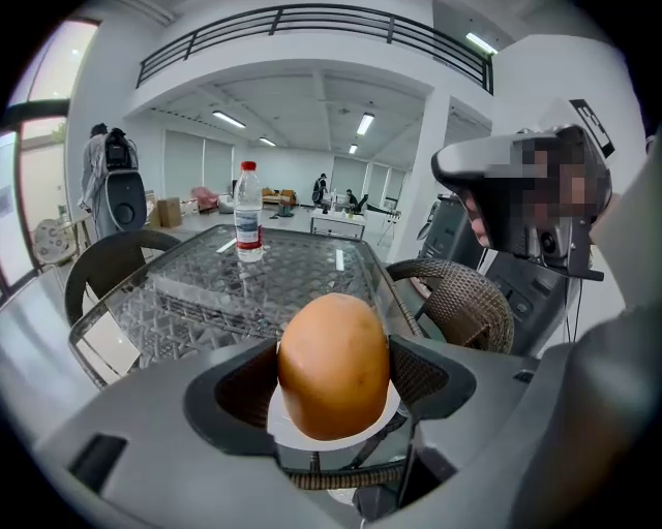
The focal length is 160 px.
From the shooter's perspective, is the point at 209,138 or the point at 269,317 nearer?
the point at 269,317

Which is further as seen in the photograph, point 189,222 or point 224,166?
point 224,166

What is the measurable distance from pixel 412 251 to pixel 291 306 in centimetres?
197.4

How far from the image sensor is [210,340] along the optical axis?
0.17m

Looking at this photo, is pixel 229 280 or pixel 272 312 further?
pixel 229 280

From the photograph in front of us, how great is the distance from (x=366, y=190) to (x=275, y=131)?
4090 mm

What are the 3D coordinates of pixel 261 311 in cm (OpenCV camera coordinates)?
(-11.6, 7.9, 23.7)

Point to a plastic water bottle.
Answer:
(246, 212)

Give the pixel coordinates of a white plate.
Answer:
(286, 422)

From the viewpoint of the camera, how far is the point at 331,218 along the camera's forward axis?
1.74 meters

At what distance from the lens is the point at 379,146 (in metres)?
4.06

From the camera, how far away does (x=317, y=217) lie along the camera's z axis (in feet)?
5.73

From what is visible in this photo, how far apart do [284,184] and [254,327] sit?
6545 millimetres

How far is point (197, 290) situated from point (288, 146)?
6631mm

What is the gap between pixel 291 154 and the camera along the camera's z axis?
511.2cm

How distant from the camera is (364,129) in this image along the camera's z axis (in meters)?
2.63

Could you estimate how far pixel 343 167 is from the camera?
5.67 meters

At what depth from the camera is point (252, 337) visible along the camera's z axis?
19.5 cm

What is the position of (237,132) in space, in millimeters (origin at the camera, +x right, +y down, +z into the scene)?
(-3094, -4271, 3734)
